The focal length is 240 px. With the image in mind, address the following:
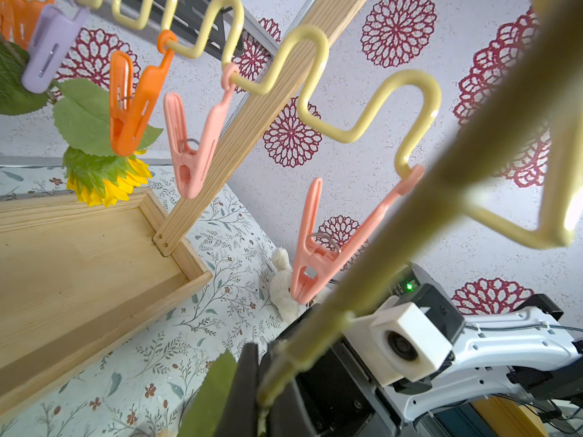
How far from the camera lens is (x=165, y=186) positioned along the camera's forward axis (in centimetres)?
61.7

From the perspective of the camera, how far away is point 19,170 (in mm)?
381

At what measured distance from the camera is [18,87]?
0.168m

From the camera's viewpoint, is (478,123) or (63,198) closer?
(478,123)

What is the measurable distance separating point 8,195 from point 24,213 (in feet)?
0.260

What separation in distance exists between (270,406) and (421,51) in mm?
792

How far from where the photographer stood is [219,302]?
1.709ft

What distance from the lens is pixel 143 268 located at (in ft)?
1.432

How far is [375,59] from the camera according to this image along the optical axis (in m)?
0.678

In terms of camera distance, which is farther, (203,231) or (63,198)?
(203,231)

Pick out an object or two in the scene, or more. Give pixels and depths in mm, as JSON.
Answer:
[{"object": "lilac clip", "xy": [49, 56], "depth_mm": 161}]

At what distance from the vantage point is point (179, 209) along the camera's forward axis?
0.446 meters

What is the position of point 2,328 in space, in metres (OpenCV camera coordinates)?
(-0.348, 0.125, 0.260)

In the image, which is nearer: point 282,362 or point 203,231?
point 282,362

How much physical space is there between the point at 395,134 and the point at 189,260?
61.0 cm

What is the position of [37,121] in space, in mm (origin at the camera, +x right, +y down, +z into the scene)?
(-468, -167, 403)

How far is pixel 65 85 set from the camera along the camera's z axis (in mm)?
187

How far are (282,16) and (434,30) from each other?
38.1 cm
